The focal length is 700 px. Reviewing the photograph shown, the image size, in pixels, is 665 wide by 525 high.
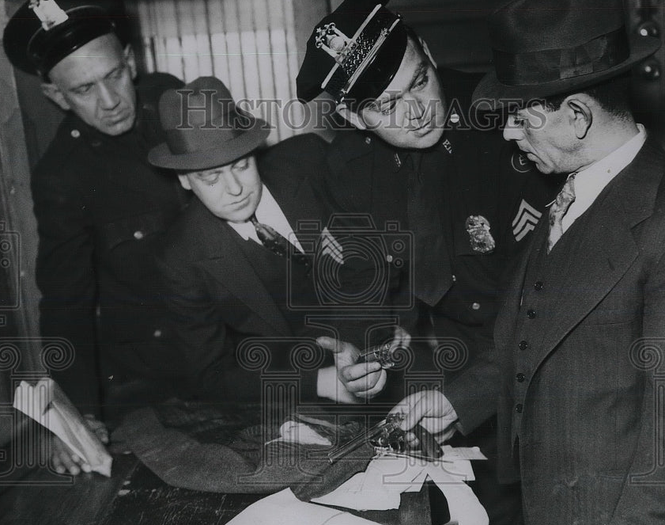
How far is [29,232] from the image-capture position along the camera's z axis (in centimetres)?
239

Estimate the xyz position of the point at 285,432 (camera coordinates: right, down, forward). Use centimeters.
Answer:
(-16, 57, 234)

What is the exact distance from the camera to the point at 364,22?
7.34 ft

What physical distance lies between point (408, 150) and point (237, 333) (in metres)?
0.83

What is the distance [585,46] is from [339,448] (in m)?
1.49

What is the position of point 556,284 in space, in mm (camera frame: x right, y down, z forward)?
(700, 69, 2166)

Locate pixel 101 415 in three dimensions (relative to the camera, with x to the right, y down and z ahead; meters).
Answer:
(-0.79, 0.52, 2.41)

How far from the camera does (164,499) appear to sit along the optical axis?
7.72ft

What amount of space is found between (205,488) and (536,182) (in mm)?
1488

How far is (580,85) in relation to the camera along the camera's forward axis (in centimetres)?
211

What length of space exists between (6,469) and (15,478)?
0.15ft

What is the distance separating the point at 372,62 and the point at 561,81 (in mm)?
586

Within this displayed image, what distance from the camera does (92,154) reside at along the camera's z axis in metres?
2.36

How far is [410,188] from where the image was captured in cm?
229

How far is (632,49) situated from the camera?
2.16 metres

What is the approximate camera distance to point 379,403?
7.61 ft

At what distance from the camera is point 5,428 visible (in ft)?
7.94

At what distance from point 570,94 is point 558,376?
870 mm
